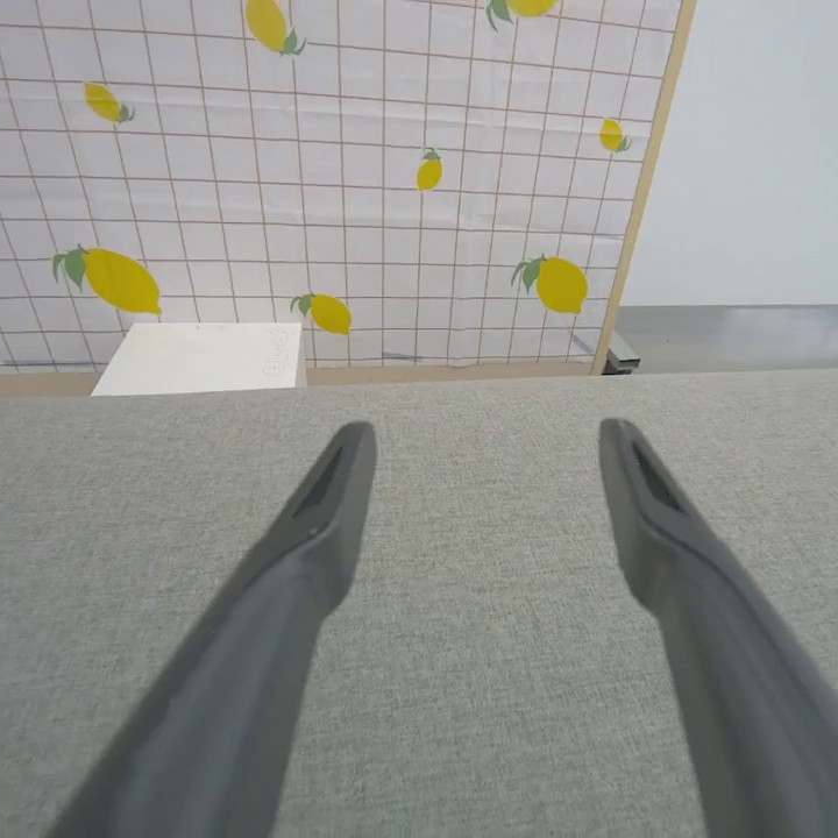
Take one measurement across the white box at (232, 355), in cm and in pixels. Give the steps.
Actual span ≈ 23.3 cm
Endpoints: (112, 359), (302, 354)
Span in pixels = √((302 - 112)² + (359 - 354)²) = 190 px
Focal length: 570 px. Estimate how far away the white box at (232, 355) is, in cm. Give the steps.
Distance from the camera = focal length × actual span / span in pixels = 570 × 23.3 / 190 = 69.9 cm
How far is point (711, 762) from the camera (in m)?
0.061
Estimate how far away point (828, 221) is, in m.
1.083
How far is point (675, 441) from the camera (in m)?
0.293
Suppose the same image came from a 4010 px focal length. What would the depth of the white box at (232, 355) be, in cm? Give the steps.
Distance from the camera = focal length × actual span / span in pixels = 4010 × 23.3 / 190 = 491.8 cm
